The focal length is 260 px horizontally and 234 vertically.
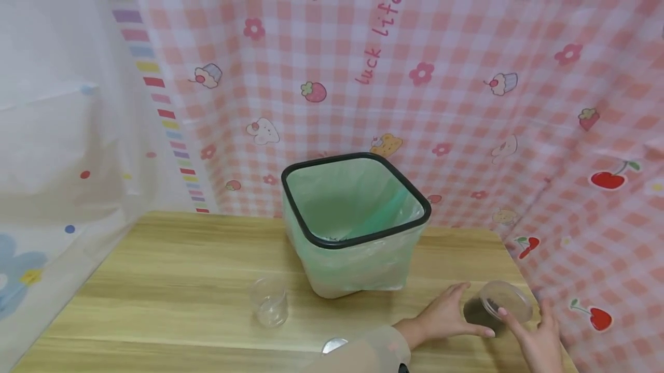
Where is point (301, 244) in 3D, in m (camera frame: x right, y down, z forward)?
(-0.051, 0.100, 0.402)

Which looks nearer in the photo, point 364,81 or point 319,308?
point 364,81

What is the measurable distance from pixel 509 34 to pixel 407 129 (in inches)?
8.44

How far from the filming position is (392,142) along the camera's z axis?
0.540 m

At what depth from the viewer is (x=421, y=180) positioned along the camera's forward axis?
620 mm

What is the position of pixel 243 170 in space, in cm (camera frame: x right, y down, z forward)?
(-21.8, -4.3, 62.1)

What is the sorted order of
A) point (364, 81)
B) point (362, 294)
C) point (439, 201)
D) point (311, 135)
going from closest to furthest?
point (364, 81), point (311, 135), point (362, 294), point (439, 201)

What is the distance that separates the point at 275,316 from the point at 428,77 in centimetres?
58.4

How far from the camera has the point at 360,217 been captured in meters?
0.571

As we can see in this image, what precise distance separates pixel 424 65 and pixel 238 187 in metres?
0.511

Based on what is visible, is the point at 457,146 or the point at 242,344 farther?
the point at 457,146

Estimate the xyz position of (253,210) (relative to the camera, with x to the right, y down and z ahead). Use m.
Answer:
(-0.227, 0.076, 0.726)

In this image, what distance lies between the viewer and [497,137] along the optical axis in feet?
1.658

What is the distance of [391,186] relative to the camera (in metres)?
0.528

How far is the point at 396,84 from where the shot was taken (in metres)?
0.450

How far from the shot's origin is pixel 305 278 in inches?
23.80

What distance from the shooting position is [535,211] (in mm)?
589

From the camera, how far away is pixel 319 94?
1.523 ft

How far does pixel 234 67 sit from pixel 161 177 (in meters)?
0.386

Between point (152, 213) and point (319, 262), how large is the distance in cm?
57.9

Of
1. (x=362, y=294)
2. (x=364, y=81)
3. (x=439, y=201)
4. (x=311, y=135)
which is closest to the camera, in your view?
(x=364, y=81)

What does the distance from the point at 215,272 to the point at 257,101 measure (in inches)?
16.95

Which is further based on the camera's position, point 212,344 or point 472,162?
point 472,162
